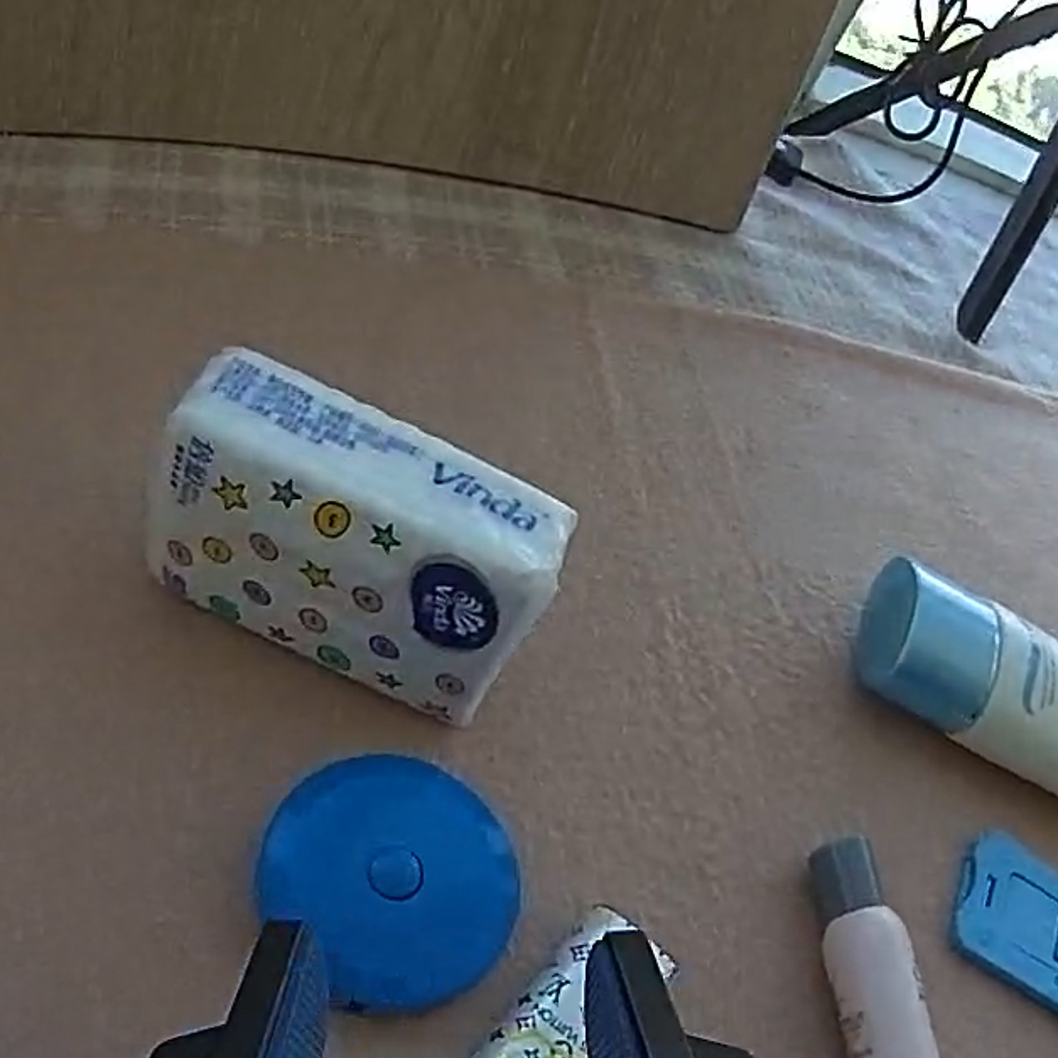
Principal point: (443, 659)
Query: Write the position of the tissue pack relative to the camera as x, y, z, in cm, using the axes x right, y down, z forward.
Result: [-1.8, -2.1, 18.4]
